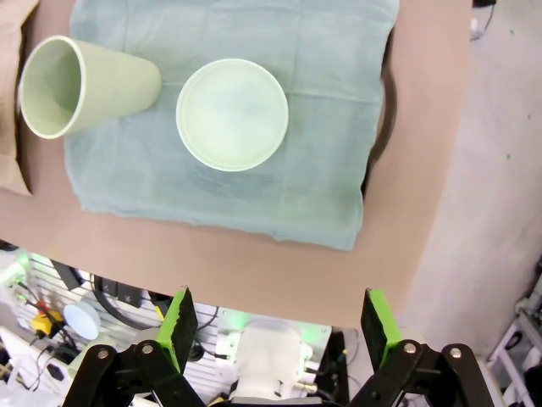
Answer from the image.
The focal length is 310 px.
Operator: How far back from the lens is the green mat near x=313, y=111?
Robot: 331 millimeters
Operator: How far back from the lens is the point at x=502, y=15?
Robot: 898 millimeters
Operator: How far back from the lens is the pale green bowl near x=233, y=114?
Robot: 324 millimeters
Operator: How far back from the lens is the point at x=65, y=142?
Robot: 358 millimeters
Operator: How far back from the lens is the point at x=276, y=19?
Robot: 300 millimeters
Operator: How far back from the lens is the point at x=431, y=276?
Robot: 1366 millimeters
